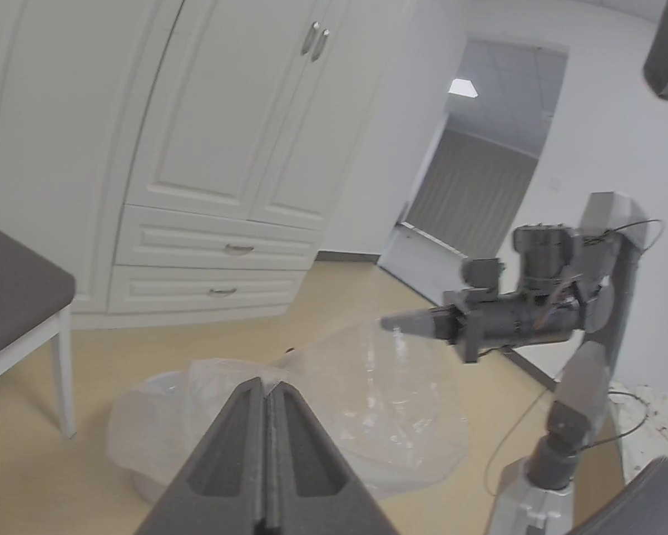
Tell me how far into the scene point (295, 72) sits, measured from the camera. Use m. 0.728
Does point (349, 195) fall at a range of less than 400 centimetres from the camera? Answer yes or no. yes
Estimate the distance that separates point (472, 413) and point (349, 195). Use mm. 1587
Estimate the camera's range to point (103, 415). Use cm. 51.7
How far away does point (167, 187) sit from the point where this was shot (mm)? 648
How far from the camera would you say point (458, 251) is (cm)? 648.1
